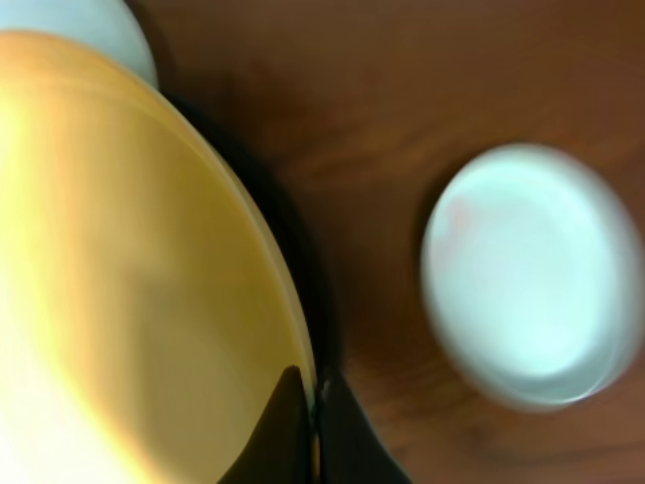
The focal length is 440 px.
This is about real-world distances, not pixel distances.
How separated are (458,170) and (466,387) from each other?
15.6 cm

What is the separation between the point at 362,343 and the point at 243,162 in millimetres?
142

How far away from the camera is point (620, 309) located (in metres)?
0.340

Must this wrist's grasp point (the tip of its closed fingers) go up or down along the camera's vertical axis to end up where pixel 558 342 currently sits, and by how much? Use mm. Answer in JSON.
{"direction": "down", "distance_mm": 38}

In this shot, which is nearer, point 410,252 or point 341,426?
point 341,426

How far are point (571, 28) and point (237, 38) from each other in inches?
11.36

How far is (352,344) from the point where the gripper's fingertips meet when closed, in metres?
0.191

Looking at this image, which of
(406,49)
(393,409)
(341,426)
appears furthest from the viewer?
(406,49)

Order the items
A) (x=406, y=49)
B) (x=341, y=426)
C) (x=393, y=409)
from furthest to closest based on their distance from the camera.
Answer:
(x=406, y=49) → (x=393, y=409) → (x=341, y=426)

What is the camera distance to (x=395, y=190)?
314 mm

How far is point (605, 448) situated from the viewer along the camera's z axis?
31.5cm

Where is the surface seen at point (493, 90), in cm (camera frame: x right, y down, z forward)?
(13.8, -12.2, 35.7)

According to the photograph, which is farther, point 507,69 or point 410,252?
point 507,69

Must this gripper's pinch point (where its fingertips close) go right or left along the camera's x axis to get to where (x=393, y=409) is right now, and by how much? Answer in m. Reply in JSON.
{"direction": "right", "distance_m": 0.050}

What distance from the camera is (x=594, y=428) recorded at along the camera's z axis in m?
0.316

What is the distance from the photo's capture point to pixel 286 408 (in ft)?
0.240

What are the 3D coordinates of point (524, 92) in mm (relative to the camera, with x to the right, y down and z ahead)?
(166, -123, 365)

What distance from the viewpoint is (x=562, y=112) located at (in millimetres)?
367

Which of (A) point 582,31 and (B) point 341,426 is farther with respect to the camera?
(A) point 582,31

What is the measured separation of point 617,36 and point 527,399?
310 mm

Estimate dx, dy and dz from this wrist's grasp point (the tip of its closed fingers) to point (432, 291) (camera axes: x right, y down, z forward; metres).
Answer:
(0.080, -0.001, 0.208)

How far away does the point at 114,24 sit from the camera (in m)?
0.280

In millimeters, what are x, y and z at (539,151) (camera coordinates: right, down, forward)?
(171, -72, 351)

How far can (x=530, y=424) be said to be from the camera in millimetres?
304

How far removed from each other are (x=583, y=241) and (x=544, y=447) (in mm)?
155

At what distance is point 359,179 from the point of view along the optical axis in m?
0.308

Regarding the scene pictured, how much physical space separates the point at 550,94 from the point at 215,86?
0.898 feet
